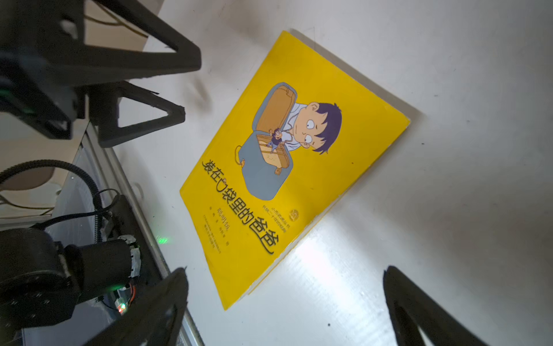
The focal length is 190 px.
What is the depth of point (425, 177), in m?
0.137
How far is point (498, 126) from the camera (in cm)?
12.2
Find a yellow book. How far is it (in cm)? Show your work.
Position in the image: (308, 129)
Edges: (209, 268), (347, 75)
Size in pixels = sqrt((347 - 209)^2 + (268 - 75)^2) = 237 px
Actual size: about 22.4 cm
Depth = focal length * actual size / size in pixels = 190 * 22.4 / 237 = 18.0 cm
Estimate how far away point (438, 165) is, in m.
0.135
